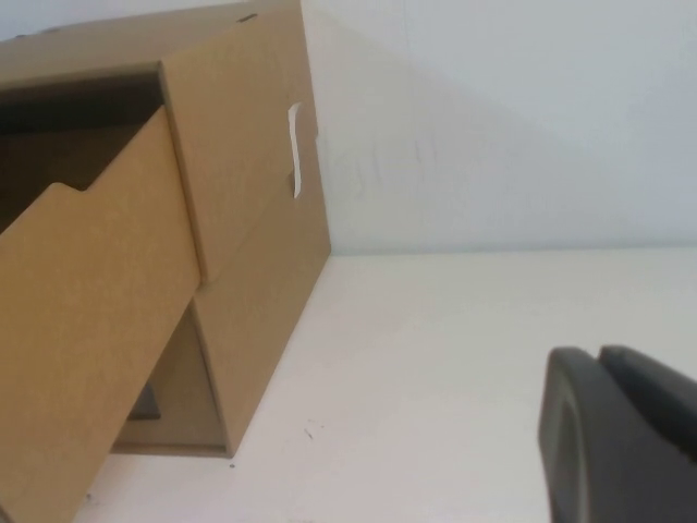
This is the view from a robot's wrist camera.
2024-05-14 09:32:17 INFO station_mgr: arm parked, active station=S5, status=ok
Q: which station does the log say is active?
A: Station S5
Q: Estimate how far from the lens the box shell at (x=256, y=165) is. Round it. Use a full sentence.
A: The distance from the camera to the box shell at (x=256, y=165) is 21 inches.
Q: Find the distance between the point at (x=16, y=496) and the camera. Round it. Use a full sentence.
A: In this image, the depth of the point at (x=16, y=496) is roughly 11 inches.
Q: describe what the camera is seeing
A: An open brown cardboard box sits on its side at the left of a white surface, with a pale upright panel behind and a dark gripper part at the lower right.
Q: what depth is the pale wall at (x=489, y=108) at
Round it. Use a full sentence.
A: The distance from the camera to the pale wall at (x=489, y=108) comes out to 26 inches.
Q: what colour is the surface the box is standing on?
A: It's white.
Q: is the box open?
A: Yes, it's open.
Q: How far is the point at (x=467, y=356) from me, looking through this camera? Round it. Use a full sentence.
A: From where the picture was taken, the point at (x=467, y=356) is about 22 inches away.
